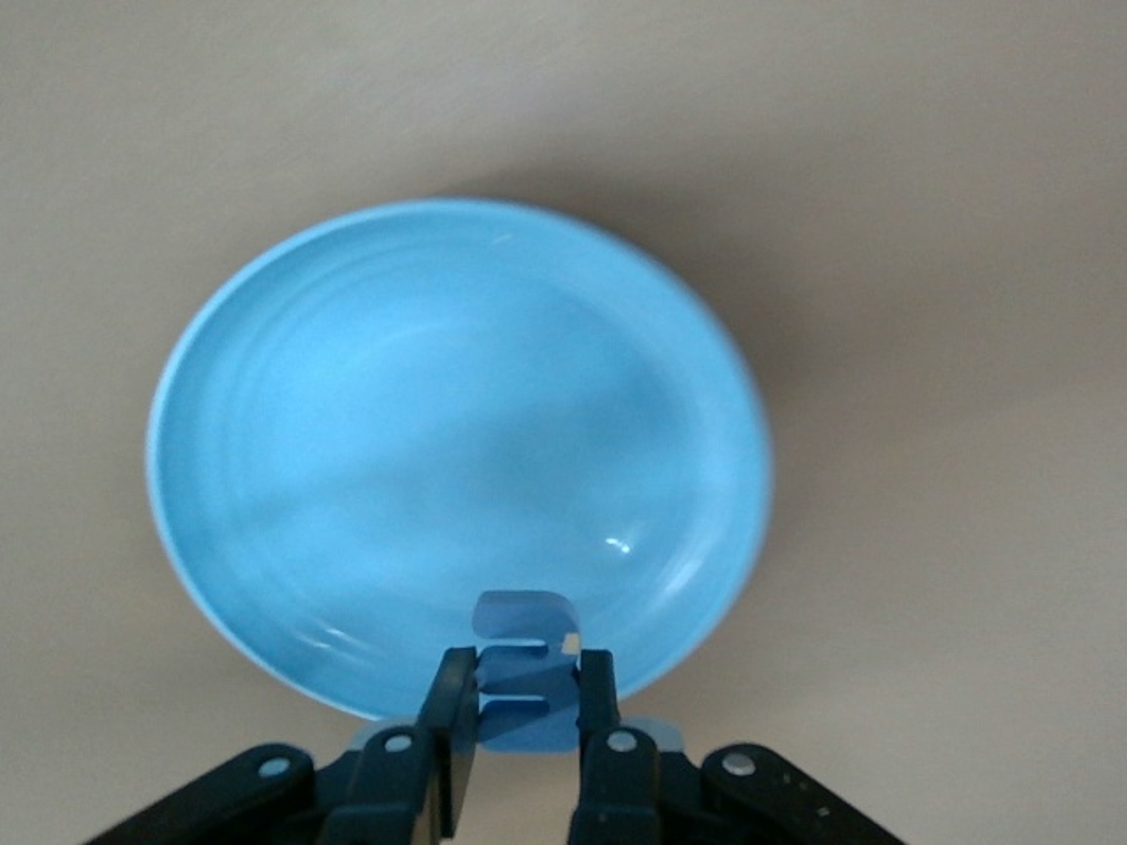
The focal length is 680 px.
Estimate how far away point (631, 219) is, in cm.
21.0
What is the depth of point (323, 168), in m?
0.199
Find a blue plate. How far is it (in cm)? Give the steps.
Pixel: (441, 404)
Opposite edges: (148, 481), (765, 425)
Size in the image = √((765 - 148)² + (481 - 425)²) = 620 px
Physical size ≈ 19.5 cm
Depth = focal length × physical size / size in the image = 680 × 19.5 / 620 = 21.4 cm
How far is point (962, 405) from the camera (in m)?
0.244
